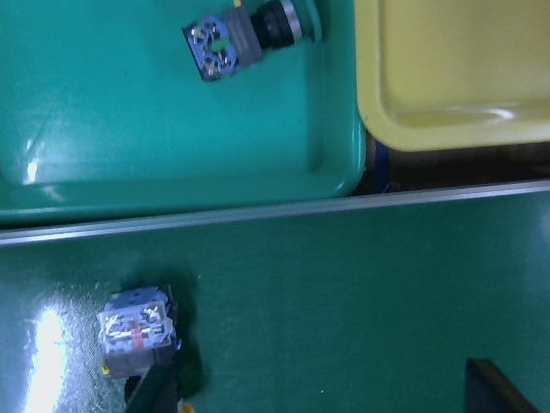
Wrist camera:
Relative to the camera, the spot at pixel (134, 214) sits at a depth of 29.4 centimetres.
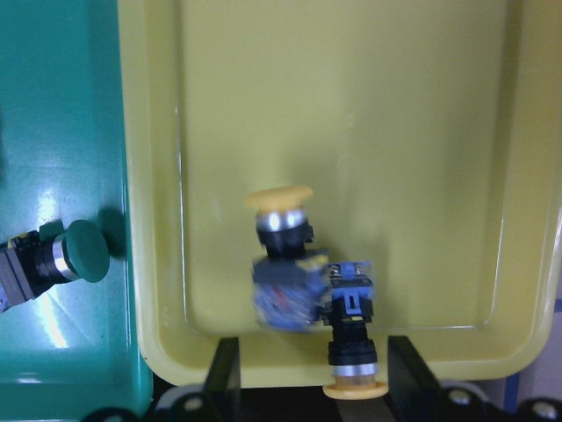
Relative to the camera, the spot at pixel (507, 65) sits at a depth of 25.8 centimetres.
